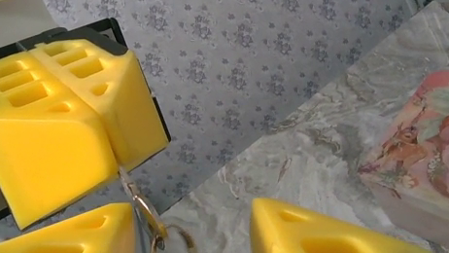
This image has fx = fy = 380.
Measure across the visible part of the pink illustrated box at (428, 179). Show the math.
Physical size ≈ 18.4 cm
Edge pixels: (428, 77), (428, 238)
Size in the image = 238 - 77 = 161 px
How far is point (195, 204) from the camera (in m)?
0.676
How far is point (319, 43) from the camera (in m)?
0.767
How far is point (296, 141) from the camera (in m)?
0.646
